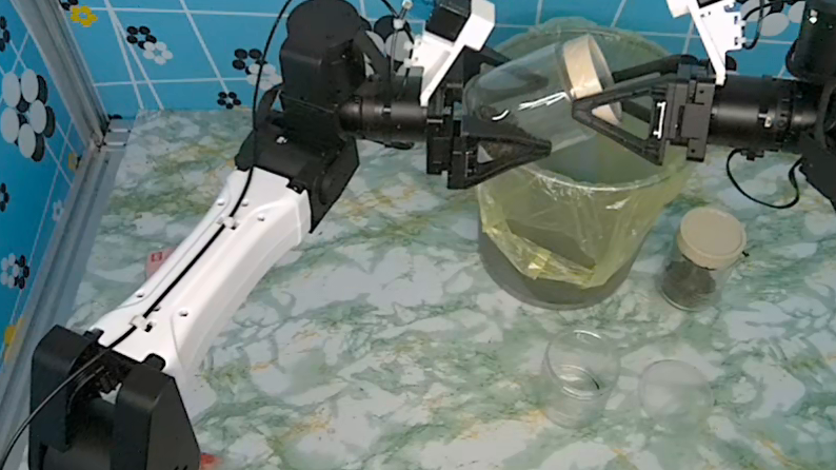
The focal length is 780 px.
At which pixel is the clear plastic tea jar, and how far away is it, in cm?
(580, 365), 96.1 cm
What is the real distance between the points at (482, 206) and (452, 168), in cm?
28.7
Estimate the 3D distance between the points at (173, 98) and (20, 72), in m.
0.231
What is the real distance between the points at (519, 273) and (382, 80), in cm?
34.1
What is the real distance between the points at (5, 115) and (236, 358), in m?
0.444
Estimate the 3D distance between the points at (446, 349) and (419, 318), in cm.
5.5
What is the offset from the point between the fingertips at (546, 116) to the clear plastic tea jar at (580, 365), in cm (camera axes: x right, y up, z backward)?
9.2, -27.8, -30.4
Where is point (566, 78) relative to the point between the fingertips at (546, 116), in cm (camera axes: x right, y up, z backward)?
0.7, 2.4, 5.3
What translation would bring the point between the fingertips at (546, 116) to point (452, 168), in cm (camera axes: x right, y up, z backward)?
-8.2, -4.5, 3.5
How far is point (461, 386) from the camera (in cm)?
95.3
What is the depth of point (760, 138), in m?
0.584
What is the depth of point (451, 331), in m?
1.003
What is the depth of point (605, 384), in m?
0.942
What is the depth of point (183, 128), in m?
1.228
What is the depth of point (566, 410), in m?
0.919
